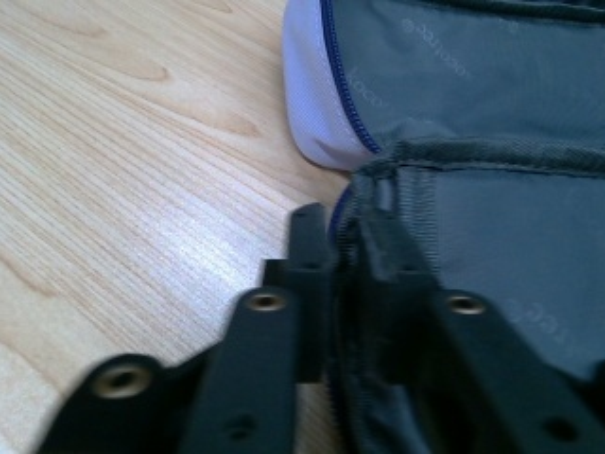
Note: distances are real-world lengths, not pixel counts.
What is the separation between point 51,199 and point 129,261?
1.44 inches

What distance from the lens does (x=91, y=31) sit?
0.19m

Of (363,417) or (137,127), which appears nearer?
(363,417)

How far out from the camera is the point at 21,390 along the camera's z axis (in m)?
0.11

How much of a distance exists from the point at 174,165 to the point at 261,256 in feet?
0.16

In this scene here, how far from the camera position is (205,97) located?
0.18 metres

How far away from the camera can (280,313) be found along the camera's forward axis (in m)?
0.07

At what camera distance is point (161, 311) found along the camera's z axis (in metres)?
0.12

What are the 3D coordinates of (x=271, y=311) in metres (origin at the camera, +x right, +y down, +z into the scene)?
(-0.005, 0.014, 0.071)

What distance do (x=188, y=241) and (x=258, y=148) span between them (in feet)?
0.17

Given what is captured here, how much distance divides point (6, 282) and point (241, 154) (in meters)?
0.09

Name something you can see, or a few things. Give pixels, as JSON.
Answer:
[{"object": "case", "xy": [522, 104]}]

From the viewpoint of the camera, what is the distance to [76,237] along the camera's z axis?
13.2 centimetres

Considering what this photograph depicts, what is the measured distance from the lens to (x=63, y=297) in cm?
12.1

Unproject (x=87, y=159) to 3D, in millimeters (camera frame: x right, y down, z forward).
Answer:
(-78, -24, 150)

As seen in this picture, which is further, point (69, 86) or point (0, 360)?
point (69, 86)

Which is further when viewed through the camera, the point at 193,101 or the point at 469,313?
the point at 193,101

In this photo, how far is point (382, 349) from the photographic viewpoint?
0.08 metres
